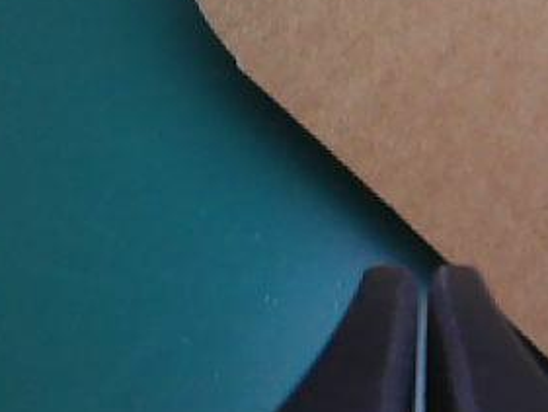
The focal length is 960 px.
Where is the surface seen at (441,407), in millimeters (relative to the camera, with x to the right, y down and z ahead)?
(16, 20, 96)

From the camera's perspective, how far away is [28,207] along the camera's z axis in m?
0.31

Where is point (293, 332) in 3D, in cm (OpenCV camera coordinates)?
(0.6, 3.5, 27.5)

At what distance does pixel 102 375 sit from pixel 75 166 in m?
0.07

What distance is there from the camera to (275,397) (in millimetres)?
268

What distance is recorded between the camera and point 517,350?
97 mm

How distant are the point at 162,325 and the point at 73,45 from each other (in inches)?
4.25

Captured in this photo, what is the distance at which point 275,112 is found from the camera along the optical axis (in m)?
0.31

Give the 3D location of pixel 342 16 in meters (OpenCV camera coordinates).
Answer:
(0.020, -0.056, 0.284)

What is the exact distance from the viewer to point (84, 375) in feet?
0.93

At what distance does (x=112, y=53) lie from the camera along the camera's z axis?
1.090 feet

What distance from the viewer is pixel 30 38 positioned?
34.1 centimetres

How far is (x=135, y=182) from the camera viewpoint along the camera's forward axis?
1.015ft

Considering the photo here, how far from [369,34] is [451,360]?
0.20 metres

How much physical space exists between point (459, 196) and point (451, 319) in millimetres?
167

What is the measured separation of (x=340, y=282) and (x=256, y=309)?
0.081ft

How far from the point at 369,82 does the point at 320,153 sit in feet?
0.10

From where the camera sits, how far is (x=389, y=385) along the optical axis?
9.1 centimetres
